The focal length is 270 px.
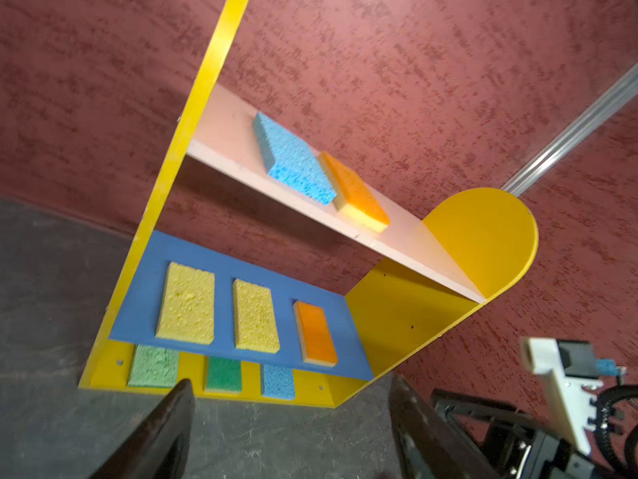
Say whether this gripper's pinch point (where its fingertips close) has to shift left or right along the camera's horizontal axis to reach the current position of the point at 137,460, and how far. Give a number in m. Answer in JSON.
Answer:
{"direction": "left", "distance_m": 0.031}

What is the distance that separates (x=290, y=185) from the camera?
0.855 ft

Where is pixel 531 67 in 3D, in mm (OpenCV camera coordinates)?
(444, -340, 617)

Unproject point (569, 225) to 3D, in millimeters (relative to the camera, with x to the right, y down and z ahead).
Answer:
(610, -33, 731)

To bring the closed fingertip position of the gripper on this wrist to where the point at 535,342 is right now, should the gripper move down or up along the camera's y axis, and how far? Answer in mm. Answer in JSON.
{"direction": "down", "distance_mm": 41}

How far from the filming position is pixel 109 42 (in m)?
0.392

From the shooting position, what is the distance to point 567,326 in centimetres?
67.4

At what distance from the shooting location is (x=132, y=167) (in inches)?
20.30

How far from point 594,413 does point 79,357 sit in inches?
24.34

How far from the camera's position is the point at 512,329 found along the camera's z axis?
74.7cm

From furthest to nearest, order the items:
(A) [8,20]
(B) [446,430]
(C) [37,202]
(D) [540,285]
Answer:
1. (D) [540,285]
2. (C) [37,202]
3. (A) [8,20]
4. (B) [446,430]

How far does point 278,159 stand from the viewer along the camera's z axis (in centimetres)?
25.0

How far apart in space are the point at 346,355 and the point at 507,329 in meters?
0.465

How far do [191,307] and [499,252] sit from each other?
0.500m

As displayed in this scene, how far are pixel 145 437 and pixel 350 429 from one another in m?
0.683

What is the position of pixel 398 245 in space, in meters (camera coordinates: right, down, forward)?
(0.101, 0.007, 0.362)

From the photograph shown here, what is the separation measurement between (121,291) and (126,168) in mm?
357

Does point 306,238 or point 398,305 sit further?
point 306,238

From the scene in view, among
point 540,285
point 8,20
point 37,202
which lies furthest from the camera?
point 540,285

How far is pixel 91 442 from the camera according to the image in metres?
0.336

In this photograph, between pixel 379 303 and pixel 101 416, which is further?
pixel 379 303

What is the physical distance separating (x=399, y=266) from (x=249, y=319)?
352 millimetres

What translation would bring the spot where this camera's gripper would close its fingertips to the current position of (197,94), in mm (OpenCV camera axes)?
(-76, -146, 89)

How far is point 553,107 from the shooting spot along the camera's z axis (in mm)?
707

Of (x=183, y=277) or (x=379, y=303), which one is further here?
(x=379, y=303)

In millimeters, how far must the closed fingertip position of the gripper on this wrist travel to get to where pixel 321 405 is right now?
600

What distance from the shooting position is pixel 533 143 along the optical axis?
765 millimetres
